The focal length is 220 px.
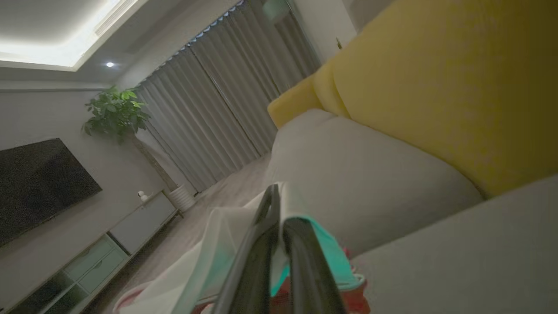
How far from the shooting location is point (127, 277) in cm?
209.6

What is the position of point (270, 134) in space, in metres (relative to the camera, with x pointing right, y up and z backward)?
(-0.149, 0.682, -3.631)

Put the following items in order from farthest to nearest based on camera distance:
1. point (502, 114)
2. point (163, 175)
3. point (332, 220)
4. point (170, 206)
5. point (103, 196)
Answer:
point (163, 175)
point (170, 206)
point (103, 196)
point (332, 220)
point (502, 114)

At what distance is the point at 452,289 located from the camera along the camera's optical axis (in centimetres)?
20.3

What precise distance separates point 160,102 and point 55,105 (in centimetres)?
134.1

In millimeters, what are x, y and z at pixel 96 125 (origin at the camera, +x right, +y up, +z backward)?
(-2402, 649, -2766)

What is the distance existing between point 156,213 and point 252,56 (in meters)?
2.59

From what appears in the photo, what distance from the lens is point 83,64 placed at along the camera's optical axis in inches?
108.58

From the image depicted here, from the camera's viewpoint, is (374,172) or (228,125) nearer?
(374,172)

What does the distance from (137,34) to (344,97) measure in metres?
3.17

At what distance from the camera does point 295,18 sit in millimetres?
3049

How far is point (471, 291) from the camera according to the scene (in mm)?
192

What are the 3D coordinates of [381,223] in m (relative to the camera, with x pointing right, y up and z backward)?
(0.206, -0.097, -0.432)

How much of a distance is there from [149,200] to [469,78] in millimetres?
3009

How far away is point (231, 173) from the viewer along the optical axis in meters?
3.90

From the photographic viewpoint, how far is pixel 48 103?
240.4cm

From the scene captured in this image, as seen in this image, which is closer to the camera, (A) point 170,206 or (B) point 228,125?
(A) point 170,206

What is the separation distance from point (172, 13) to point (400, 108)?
11.601 ft

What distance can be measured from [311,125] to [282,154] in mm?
478

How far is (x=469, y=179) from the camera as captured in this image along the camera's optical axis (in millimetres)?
429

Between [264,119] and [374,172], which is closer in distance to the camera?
[374,172]

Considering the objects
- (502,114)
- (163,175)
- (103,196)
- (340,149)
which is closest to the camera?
(502,114)

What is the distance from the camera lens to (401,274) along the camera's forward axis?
248mm
